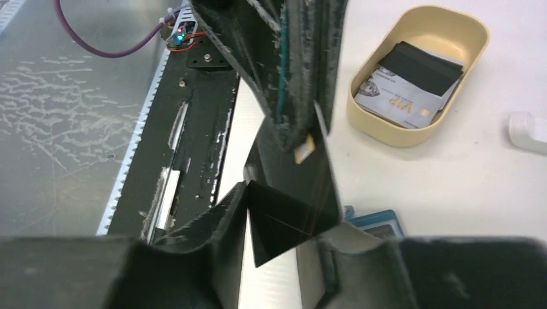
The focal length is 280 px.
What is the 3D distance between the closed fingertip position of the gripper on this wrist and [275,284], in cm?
15.6

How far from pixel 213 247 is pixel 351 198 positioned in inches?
9.72

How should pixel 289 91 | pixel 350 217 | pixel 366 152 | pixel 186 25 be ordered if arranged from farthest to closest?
pixel 186 25 > pixel 366 152 > pixel 350 217 > pixel 289 91

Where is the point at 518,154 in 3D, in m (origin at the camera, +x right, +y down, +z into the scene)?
(0.258, -0.001, 0.290)

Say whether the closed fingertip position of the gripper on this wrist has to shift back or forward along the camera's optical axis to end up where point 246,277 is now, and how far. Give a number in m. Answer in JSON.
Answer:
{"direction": "forward", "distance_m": 0.121}

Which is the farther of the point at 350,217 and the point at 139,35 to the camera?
the point at 139,35

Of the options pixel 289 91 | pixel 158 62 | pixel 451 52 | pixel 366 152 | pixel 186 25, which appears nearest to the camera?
pixel 289 91

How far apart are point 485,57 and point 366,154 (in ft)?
0.69

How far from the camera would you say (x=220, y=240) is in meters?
0.07

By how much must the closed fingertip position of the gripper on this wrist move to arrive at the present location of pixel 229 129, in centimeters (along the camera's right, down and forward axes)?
(-5.2, -4.9, 20.3)

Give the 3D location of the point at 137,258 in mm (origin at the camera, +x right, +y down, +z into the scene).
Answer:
(-16, 12, 33)

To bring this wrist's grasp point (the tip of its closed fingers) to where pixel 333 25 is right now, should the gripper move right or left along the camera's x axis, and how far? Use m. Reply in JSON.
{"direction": "right", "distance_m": 0.020}

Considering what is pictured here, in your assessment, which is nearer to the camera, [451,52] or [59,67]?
[451,52]

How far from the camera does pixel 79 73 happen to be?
1.412 feet

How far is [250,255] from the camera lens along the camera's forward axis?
27.8 cm

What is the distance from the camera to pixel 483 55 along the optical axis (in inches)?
13.89

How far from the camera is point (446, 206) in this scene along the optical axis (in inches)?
10.86

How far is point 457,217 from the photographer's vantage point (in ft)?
0.89

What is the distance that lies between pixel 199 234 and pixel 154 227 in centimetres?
25.4

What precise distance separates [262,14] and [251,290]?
24.7 cm

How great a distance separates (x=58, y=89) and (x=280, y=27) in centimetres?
47.4

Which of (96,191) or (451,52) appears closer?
(96,191)

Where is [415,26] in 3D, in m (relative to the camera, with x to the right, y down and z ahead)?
(0.188, -0.171, 0.364)

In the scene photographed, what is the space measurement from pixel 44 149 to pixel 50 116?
5.7 cm

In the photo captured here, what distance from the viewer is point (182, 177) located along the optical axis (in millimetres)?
328

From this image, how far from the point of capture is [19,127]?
0.39m

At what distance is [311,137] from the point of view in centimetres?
8.8
